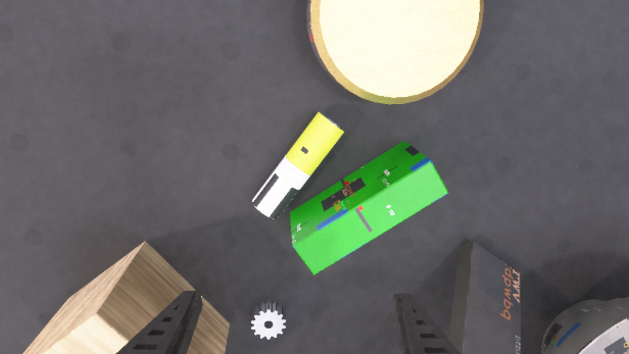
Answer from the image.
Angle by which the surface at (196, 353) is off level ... 90°
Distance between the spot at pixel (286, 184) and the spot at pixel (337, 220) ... 4.0 centimeters
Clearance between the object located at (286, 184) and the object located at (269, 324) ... 6.4 centimeters
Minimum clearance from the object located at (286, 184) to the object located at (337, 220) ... 0.6 centimeters
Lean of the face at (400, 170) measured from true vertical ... 0°
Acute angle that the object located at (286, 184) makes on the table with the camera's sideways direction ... 53°
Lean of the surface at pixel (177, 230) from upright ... 90°
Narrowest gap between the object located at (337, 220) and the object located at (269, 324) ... 5.1 centimeters
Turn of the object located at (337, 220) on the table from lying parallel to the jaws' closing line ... 32°
